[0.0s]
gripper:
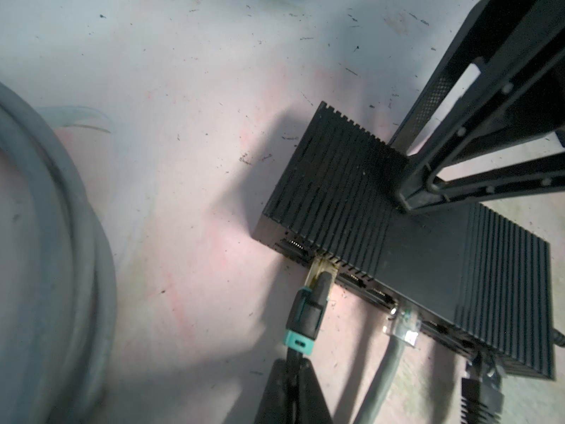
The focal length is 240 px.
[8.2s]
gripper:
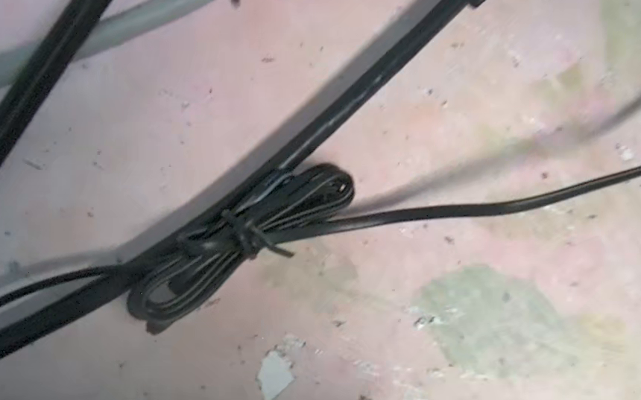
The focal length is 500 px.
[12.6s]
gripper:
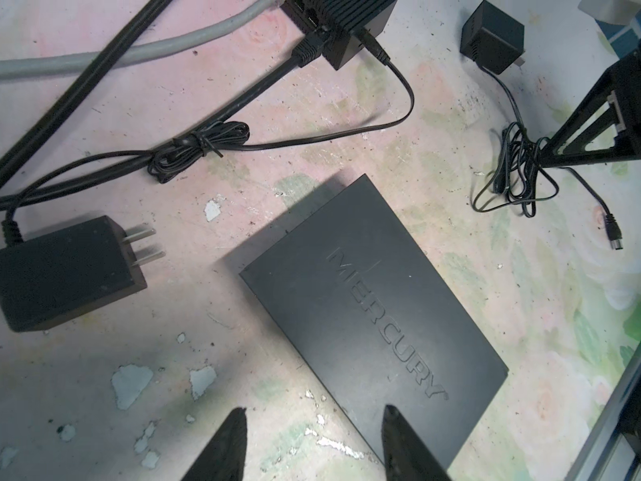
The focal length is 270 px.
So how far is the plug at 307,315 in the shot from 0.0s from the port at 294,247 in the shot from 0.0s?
1.1 inches
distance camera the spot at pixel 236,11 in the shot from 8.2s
6.6 inches
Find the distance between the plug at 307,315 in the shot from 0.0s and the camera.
3.5 inches
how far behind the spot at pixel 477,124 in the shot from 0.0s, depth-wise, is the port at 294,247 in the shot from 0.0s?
1.2 inches
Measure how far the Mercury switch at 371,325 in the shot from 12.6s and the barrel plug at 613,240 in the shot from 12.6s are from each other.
12.4 inches
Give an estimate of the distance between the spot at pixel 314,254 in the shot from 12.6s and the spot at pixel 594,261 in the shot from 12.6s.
12.3 inches
